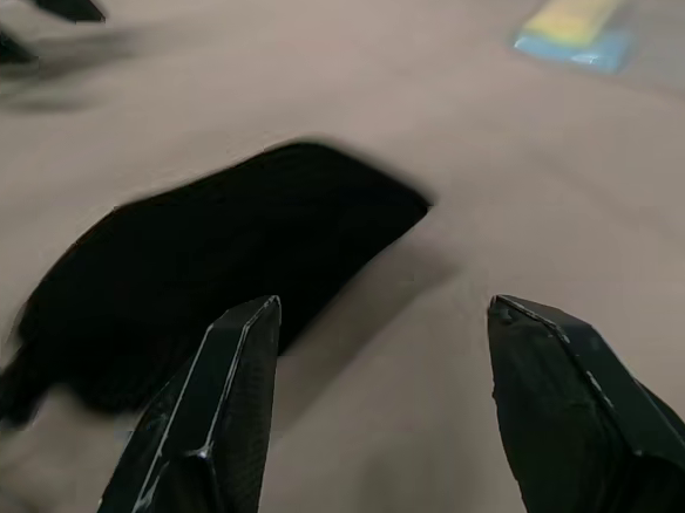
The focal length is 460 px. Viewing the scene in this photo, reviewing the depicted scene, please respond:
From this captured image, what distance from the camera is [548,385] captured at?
72 millimetres

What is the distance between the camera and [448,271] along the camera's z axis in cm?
18.6

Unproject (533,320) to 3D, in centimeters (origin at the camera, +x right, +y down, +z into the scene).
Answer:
(3.3, 1.1, 8.0)

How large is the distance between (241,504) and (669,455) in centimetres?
5.7

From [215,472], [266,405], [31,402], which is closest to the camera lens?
[215,472]

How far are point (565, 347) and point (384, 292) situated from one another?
0.110 meters

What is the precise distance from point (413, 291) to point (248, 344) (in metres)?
0.113

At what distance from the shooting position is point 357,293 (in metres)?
0.177

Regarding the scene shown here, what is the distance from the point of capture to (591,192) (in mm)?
224

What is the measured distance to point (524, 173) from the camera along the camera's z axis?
233mm

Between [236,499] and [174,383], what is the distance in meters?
0.019

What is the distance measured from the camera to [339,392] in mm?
142

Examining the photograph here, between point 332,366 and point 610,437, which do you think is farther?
point 332,366

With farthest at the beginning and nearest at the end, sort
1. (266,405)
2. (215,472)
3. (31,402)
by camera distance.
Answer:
(31,402)
(266,405)
(215,472)

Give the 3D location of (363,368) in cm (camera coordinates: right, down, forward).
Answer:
(0.7, 3.6, 15.1)

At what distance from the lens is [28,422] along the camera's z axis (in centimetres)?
13.7

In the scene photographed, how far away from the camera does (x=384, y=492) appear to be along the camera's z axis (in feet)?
0.378

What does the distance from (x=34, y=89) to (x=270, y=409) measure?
302mm

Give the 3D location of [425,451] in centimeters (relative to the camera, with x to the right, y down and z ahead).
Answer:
(2.2, 5.1, 12.1)

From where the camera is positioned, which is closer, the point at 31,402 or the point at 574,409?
the point at 574,409

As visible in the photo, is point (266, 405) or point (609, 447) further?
point (266, 405)

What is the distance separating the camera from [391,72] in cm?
31.2
